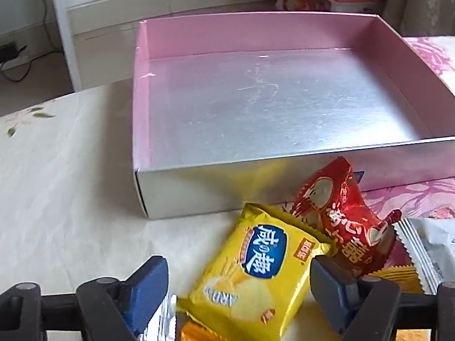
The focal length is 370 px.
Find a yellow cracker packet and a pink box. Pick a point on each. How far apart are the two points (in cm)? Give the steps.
Yellow cracker packet: pixel (256, 281), depth ≈ 18.6 cm
Pink box: pixel (291, 118), depth ≈ 30.0 cm
Gap across the image ≈ 10.8 cm
Depth gap = 30.0 - 18.6 = 11.4 cm
Straight-line distance = √(gap across the image² + depth gap²) = √(10.8² + 11.4²) = 15.7 cm
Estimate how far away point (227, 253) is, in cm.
19.6
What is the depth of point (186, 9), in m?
1.149
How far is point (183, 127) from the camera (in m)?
0.288
